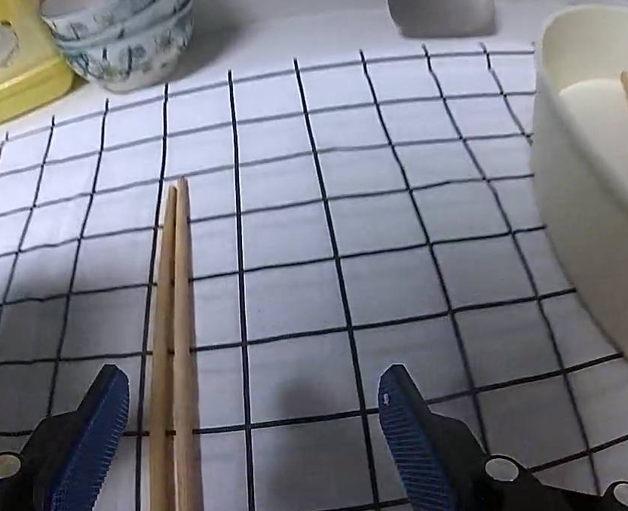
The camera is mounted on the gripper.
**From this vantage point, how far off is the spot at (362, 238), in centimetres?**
Depth: 23.3 centimetres.

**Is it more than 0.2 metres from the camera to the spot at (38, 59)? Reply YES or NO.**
YES

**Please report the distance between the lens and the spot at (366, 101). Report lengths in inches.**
The camera is 11.6 inches from the spot at (366, 101).

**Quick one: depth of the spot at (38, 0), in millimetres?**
It's 284 millimetres away.

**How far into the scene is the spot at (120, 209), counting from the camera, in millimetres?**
That's 258 millimetres.

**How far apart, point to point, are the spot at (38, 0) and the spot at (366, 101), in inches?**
They're about 10.8 inches apart.

